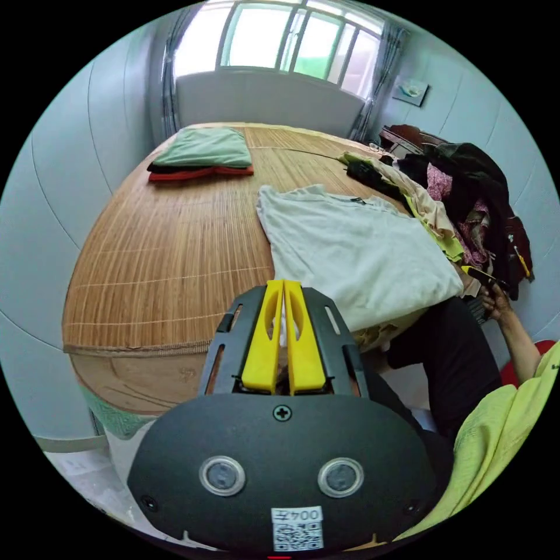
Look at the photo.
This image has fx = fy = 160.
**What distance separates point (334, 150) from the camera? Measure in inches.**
30.3

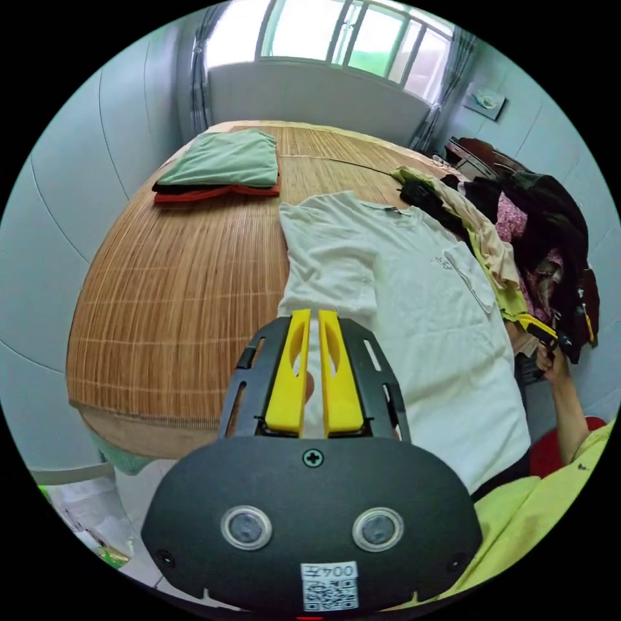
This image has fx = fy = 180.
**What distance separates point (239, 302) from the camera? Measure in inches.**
9.7

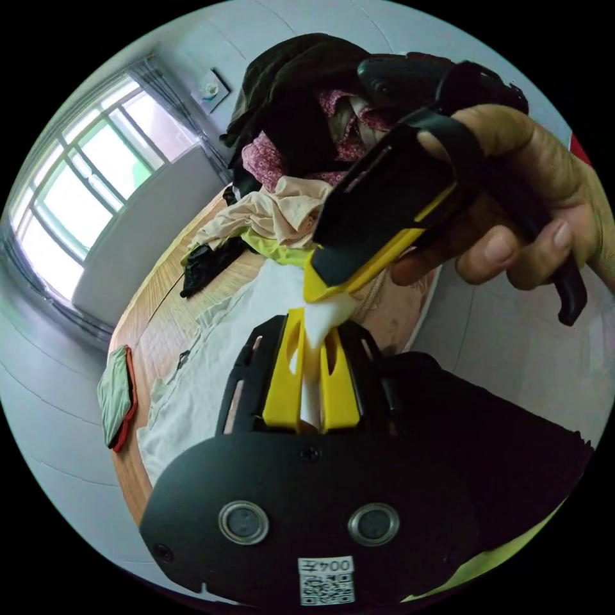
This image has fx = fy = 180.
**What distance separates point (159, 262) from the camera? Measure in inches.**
40.7

